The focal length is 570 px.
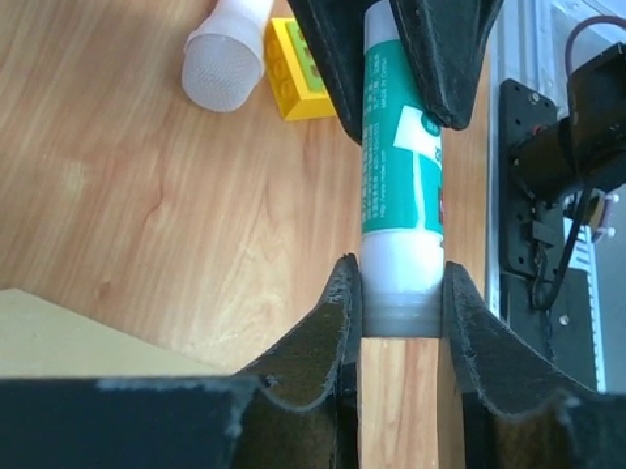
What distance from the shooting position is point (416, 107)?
0.127 meters

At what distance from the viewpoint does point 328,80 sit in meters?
0.142

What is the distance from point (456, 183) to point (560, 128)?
9.7 centimetres

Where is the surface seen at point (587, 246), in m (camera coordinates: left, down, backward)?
(-0.261, 0.012, -0.504)

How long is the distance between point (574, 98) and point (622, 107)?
4.7 centimetres

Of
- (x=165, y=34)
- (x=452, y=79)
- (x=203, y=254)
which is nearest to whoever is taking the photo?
(x=452, y=79)

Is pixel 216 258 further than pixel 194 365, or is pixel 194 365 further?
pixel 216 258

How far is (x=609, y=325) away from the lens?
1.581 ft

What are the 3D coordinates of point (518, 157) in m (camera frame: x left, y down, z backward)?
(-0.182, -0.068, -0.477)

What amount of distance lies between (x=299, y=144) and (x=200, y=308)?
0.445ft

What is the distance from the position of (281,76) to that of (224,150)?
0.066m

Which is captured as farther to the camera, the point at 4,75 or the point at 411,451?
the point at 411,451

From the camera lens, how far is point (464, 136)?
0.483 m

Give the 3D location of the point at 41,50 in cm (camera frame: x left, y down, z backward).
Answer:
(15.5, -10.8, -35.3)

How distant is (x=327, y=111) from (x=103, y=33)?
0.149 m

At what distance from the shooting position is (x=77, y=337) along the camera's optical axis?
312 millimetres

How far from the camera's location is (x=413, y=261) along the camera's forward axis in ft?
0.395

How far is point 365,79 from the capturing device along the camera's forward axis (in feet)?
0.450

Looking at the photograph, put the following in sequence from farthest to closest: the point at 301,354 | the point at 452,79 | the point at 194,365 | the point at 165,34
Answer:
the point at 165,34 > the point at 194,365 > the point at 452,79 > the point at 301,354

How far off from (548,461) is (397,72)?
0.332ft

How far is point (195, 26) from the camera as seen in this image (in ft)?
1.316

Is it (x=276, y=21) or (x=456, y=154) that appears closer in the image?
(x=276, y=21)

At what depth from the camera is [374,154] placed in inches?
5.05
